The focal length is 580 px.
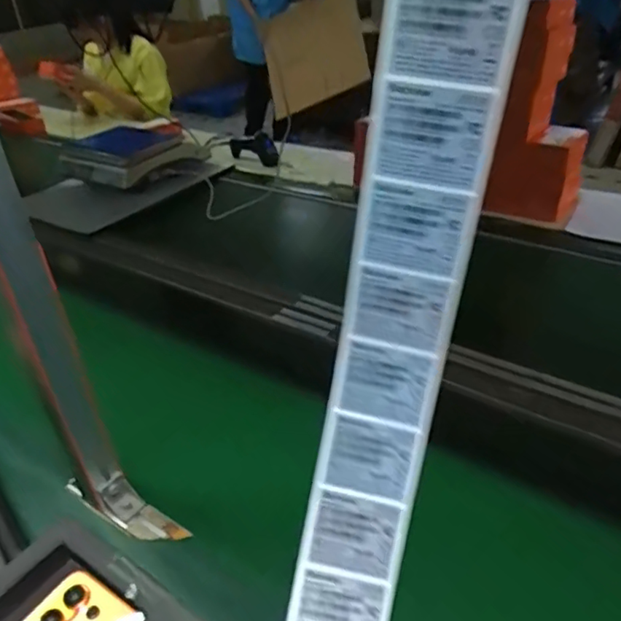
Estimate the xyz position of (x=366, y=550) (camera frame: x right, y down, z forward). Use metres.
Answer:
(0.027, 0.113, 0.274)

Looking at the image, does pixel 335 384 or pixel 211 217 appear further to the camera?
pixel 211 217

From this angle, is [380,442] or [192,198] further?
[192,198]

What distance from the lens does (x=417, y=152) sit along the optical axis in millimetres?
221

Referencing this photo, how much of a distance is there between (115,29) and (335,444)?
232.7cm

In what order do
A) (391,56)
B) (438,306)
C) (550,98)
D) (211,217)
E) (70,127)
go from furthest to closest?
(70,127) > (211,217) > (550,98) > (438,306) > (391,56)

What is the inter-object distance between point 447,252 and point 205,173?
4.991 ft

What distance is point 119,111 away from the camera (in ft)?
7.715

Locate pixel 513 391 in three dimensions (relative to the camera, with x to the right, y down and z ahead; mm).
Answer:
(300, 120, 860)

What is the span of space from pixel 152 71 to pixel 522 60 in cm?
182.9

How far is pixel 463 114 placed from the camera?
8.14 inches

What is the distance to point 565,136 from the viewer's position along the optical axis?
50.21 inches

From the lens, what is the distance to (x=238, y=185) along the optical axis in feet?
5.303

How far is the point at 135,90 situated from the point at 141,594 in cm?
231.9

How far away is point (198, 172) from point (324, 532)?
1475 millimetres

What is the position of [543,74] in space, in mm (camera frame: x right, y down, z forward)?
(468, -474, 1171)

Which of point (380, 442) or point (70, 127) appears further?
point (70, 127)

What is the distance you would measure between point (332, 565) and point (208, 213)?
131.9cm

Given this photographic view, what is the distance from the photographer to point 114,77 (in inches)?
103.37

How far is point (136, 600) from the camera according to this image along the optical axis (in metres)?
0.411

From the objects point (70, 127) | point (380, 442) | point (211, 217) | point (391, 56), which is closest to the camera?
point (391, 56)

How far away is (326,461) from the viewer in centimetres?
27.7

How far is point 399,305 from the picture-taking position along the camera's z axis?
251 mm
